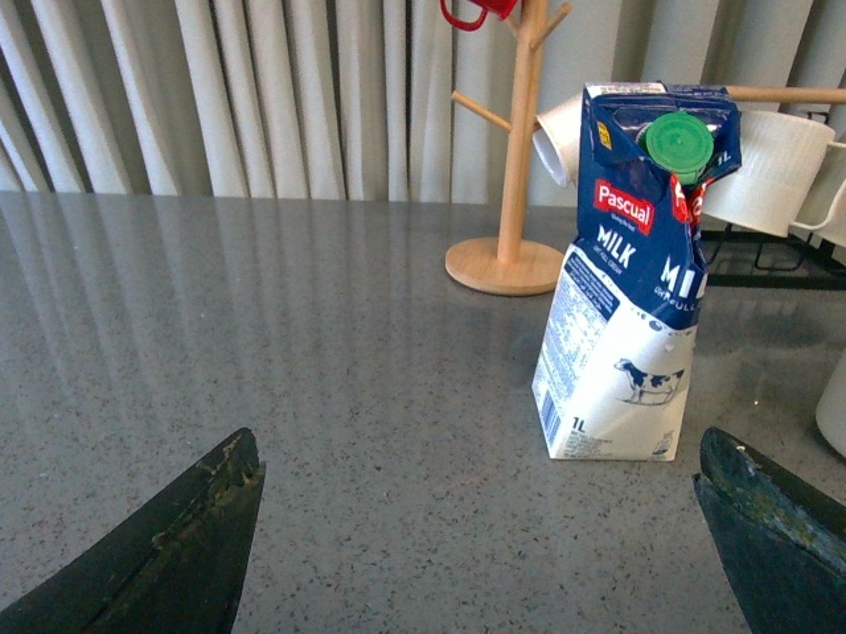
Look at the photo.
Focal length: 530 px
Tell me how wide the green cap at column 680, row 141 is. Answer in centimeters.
2.9 cm

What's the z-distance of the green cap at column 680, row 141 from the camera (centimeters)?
23.0 cm

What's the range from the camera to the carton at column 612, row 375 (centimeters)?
26.3 cm

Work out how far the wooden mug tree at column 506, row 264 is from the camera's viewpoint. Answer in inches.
20.7 in

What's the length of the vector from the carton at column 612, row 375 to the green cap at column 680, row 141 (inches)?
4.4 in

